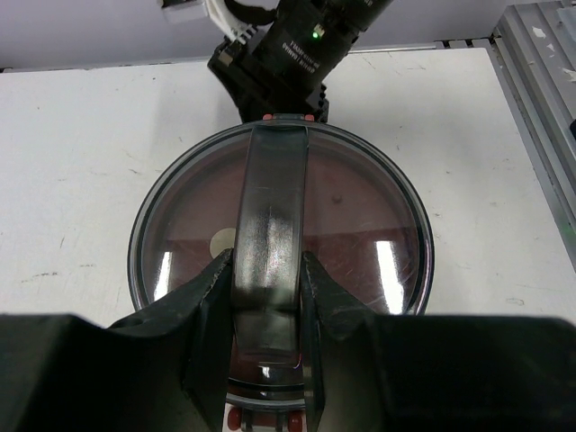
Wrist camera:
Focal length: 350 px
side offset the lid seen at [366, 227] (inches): right 2
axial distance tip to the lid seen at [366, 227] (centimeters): 2
